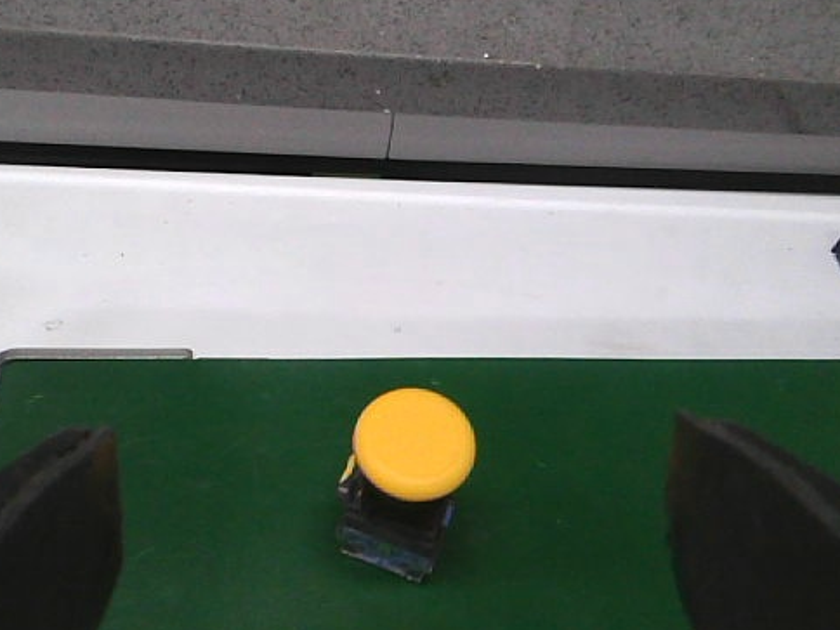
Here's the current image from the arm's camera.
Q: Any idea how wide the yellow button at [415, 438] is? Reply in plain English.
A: 39 millimeters
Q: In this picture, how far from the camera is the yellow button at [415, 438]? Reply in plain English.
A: Roughly 270 millimeters.
